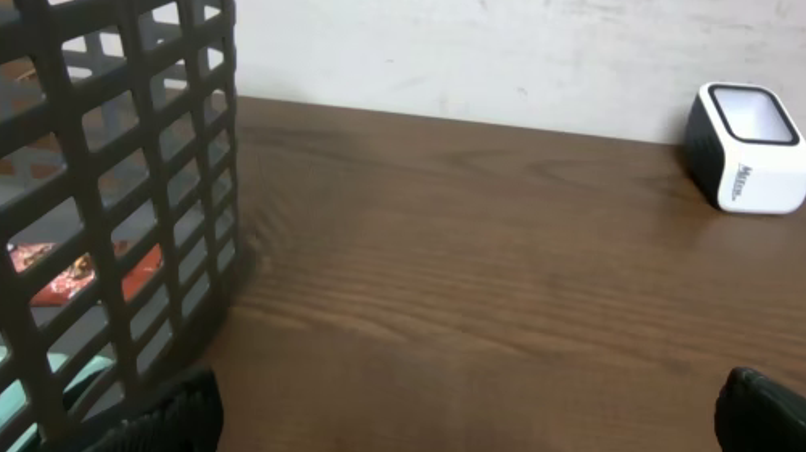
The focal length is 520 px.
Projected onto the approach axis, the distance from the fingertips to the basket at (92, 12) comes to 9.3 centimeters.
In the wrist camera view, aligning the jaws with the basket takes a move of 11.1 centimeters left and 5.8 centimeters up.
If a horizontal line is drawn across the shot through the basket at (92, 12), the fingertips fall below it.
